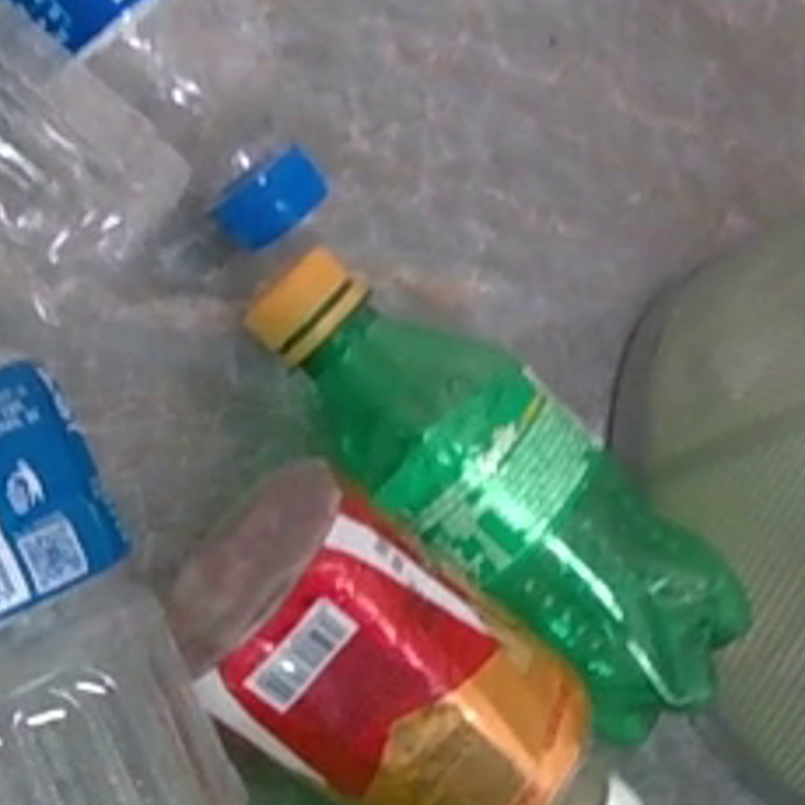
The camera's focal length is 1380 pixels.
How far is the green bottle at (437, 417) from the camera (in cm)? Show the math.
Actual span ~ 16.1 cm
Endpoints: (290, 266), (710, 697)
Span in the image = sqrt((710 - 290)**2 + (697 - 266)**2) = 602 px
Depth = focal length * actual span / span in the image = 1380 * 16.1 / 602 = 36.9 cm
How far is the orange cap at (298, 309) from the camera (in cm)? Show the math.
Actual span ~ 2.9 cm
Endpoints: (264, 344), (340, 268)
Span in the image = sqrt((340 - 264)**2 + (344 - 268)**2) = 107 px
Depth = focal length * actual span / span in the image = 1380 * 2.9 / 107 = 37.4 cm
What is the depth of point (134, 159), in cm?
31.7
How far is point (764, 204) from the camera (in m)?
0.573
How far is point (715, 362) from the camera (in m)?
0.441
